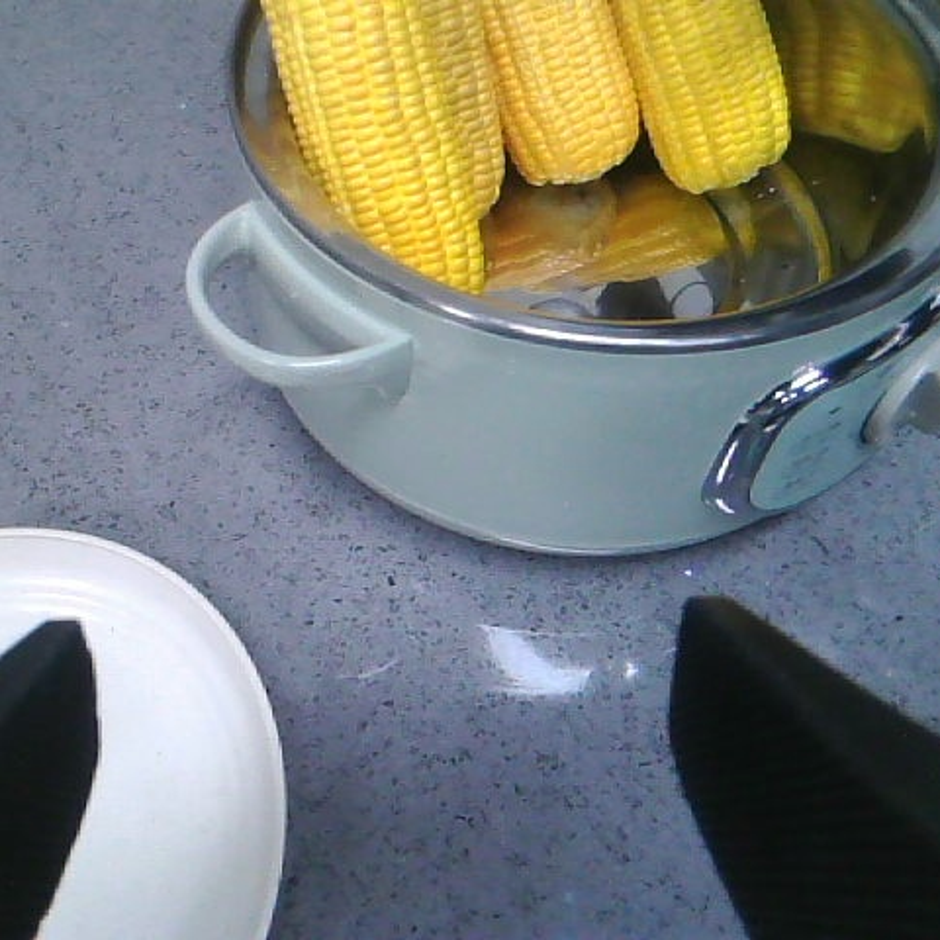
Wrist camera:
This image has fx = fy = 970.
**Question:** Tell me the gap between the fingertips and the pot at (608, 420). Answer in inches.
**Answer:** 6.3in

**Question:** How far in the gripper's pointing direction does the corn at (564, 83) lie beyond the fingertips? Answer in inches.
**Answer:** 10.4in

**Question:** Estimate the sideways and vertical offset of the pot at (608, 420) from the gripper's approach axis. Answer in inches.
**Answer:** 2.5in to the right, then 0.9in down

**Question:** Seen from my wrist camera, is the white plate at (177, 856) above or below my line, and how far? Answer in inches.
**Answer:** 6.2in down

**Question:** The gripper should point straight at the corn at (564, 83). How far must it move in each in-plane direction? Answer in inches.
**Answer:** 2.7in to the right, then 2.3in up

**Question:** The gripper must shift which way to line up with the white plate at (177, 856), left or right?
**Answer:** Left

